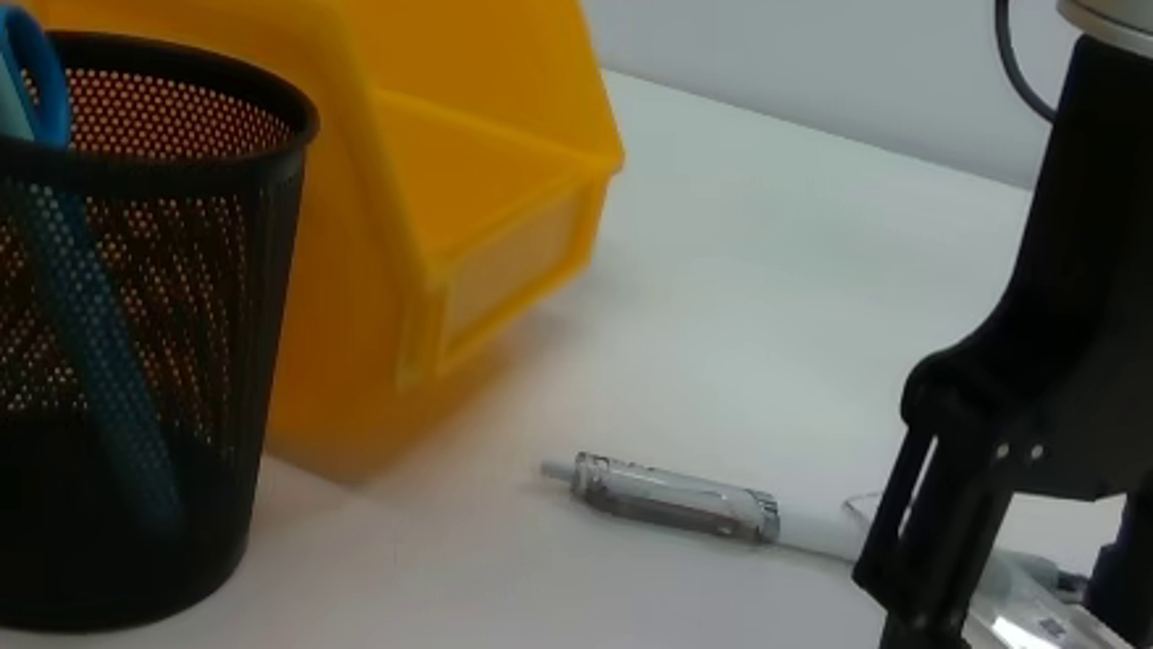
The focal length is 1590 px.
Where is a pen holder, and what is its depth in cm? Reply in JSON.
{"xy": [90, 290], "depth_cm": 30.8}
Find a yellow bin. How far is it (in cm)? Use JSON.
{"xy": [434, 40], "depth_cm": 50.7}
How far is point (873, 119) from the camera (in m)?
0.82
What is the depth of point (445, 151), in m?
0.51
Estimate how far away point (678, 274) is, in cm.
58.7
